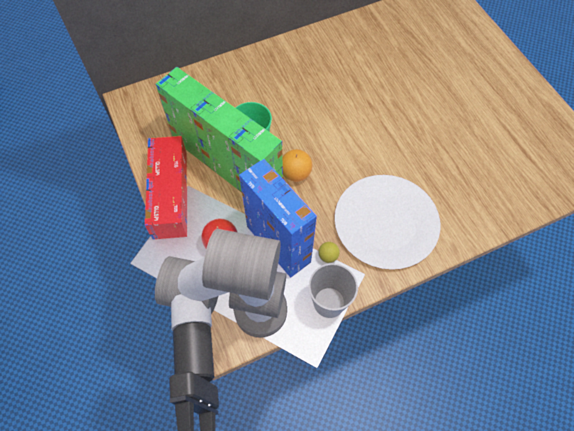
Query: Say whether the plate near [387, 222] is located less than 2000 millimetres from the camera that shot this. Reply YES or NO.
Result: YES
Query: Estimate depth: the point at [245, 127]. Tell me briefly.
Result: It's roughly 977 millimetres from the lens.
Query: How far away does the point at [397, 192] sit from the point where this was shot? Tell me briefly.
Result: The camera is 1124 millimetres from the point at [397, 192].
